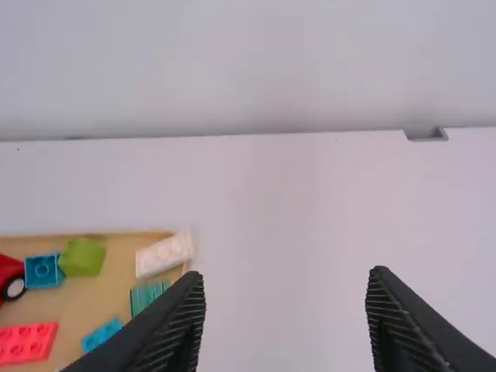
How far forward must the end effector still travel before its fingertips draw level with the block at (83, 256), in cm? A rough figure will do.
Around 21 cm forward.
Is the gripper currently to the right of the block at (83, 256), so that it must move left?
yep
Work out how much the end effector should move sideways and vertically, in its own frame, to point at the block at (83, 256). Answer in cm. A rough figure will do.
Move the gripper 21 cm left and 18 cm down.
